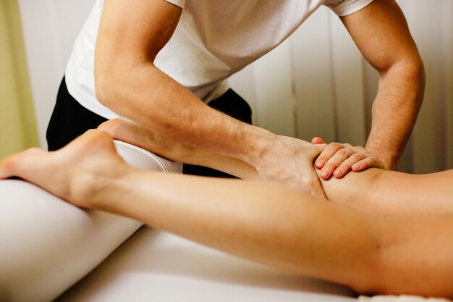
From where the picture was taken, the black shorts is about 1.24 metres away.
